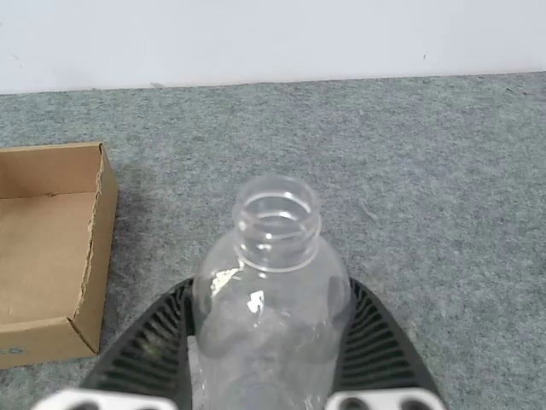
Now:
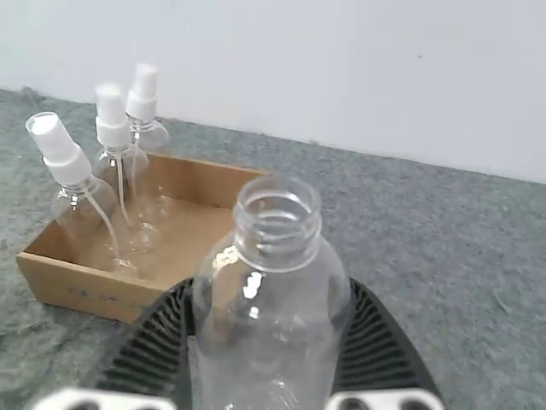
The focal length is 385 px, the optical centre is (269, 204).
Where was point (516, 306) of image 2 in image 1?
[382, 211]
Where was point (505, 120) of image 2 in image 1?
[344, 18]
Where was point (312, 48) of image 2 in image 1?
out of view
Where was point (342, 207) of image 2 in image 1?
[200, 155]
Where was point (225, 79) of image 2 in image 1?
[20, 30]
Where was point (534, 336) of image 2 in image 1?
[402, 236]
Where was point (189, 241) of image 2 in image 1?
[28, 248]
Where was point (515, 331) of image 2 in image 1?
[384, 237]
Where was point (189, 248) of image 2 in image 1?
[30, 257]
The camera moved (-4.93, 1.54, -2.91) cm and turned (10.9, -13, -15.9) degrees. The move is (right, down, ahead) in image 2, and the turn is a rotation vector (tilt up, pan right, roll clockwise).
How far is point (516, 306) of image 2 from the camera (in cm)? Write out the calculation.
Same point in image 1: (382, 211)
Lens distortion: small
Corrected for the turn = (382, 211) rotated by (-10.9, 13, 15.9) degrees = (472, 338)
Shift in x = 472 − 516 = -44 px
Pixels from centre = 472 − 269 = 203 px
Depth = (focal length × move right − pixels from centre × move ahead) / shift = (385 × (-4.93) − 203 × (-2.91)) / (-44) = (-1898.05 − (-590.73)) / (-44) = -1307.32 / (-44) = 29.7 cm
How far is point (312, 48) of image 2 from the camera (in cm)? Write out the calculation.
Same point in image 1: out of view, so can't triangulate
Estimated depth ≈ 41.0 cm
